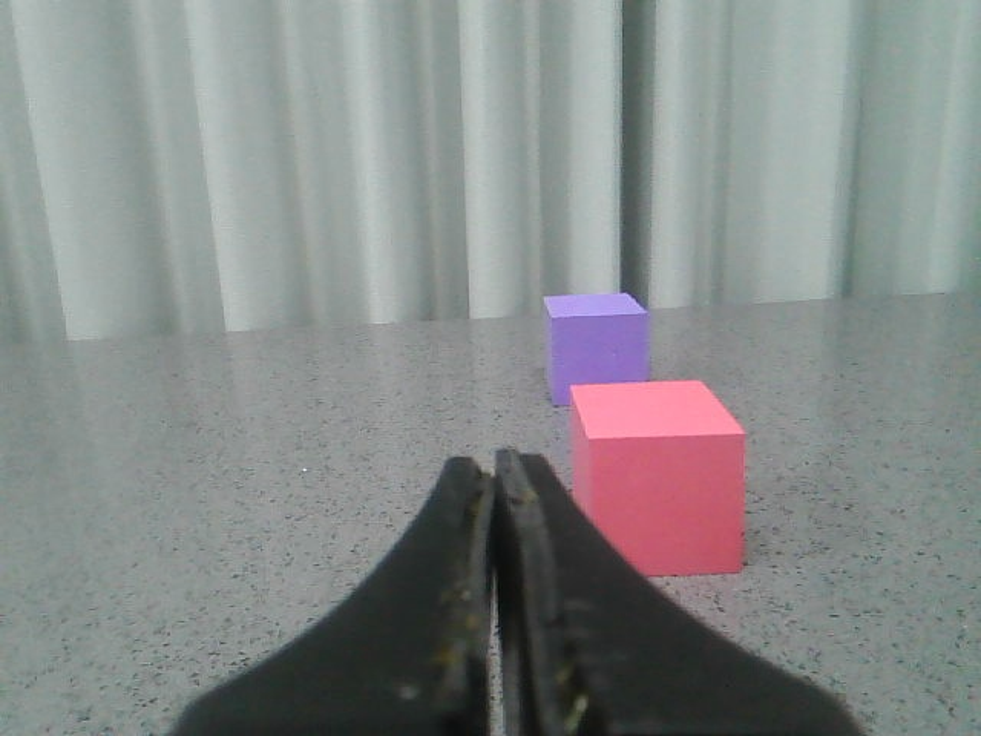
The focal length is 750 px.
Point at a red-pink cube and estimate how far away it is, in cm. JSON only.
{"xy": [659, 448], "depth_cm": 28.8}
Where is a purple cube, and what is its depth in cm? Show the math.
Position in the image: (598, 333)
Endpoints: (548, 350), (649, 346)
Size in the image = √((649 - 548)² + (350 - 346)²) = 101 px
Real size ≈ 6.5 cm
Depth = focal length · real size / size in the image = 750 · 6.5 / 101 = 48.3 cm
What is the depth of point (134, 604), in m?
0.300
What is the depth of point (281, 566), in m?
0.321
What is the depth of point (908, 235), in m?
0.742
